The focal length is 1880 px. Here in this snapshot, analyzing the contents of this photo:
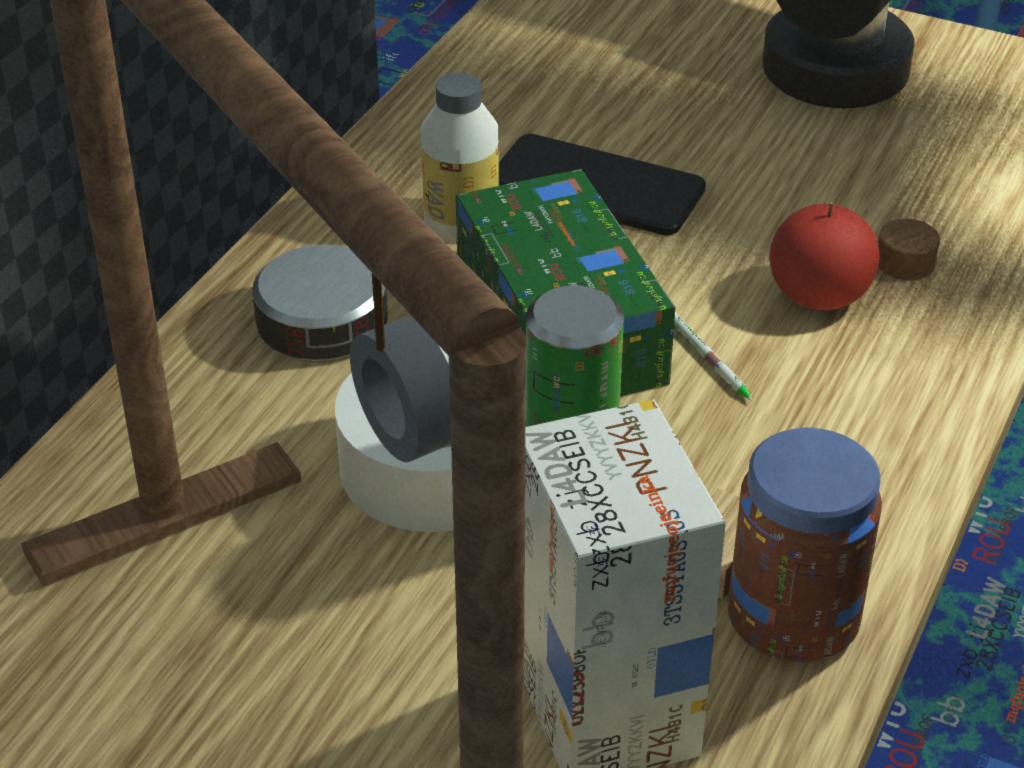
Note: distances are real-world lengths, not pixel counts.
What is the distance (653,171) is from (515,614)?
717mm

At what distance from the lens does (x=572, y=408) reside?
40.42 inches

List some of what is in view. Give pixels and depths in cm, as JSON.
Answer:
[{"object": "phone", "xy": [613, 178], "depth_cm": 133.1}, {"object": "can", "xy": [314, 302], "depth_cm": 118.1}]

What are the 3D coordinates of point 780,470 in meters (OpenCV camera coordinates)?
(0.136, 0.044, 0.953)

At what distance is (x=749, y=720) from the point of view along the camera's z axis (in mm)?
974

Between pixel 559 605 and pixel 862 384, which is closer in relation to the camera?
pixel 559 605

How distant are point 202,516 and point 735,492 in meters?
0.310

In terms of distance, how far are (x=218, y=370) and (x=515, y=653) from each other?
1.800 feet

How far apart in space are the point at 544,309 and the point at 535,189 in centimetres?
22.5

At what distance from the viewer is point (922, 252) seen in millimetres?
1241

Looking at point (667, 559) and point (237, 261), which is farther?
point (237, 261)

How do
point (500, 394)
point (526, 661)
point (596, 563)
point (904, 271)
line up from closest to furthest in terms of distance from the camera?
point (500, 394) < point (596, 563) < point (526, 661) < point (904, 271)

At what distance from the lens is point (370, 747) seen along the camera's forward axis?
0.961 meters

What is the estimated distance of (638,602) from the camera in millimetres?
862

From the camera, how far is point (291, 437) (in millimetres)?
1138

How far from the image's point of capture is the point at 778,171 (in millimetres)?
1352

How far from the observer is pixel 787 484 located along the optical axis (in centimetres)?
94.5

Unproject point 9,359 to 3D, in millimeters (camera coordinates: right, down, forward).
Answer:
(-377, -18, 1409)
